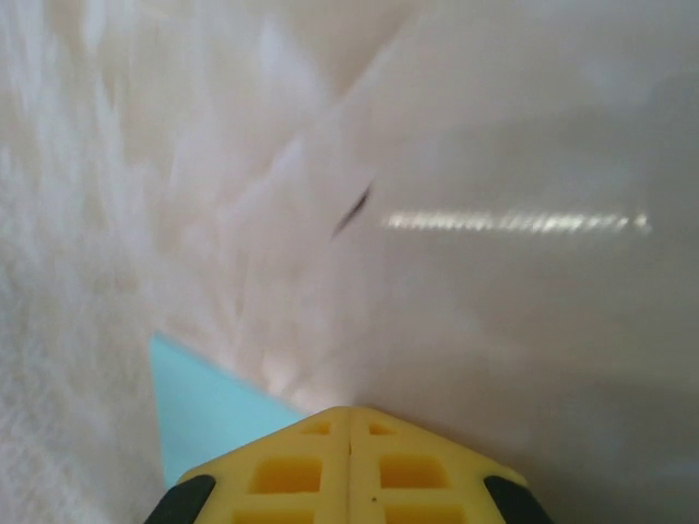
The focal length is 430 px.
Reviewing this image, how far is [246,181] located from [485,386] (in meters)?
0.066

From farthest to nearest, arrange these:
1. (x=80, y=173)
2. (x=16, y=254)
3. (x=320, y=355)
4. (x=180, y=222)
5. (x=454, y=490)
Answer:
(x=16, y=254), (x=80, y=173), (x=180, y=222), (x=320, y=355), (x=454, y=490)

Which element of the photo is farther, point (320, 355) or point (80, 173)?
point (80, 173)

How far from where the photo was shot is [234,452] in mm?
71

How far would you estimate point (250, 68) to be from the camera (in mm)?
89

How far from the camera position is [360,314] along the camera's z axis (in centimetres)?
8.5

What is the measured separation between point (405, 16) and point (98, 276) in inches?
5.79

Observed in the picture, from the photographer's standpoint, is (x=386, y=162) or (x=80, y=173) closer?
(x=386, y=162)

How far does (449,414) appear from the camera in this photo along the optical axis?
0.077m

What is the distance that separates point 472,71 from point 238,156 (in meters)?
0.056

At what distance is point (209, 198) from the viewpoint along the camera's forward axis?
0.107 meters

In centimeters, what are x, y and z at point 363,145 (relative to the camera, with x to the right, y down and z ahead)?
(0.2, -2.1, 7.6)

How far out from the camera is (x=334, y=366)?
0.303ft

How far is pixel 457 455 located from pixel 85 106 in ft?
0.496

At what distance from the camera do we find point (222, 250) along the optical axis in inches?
4.27

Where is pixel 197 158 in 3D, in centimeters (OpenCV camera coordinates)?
(-3.8, -2.7, 10.7)

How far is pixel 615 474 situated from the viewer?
61 millimetres
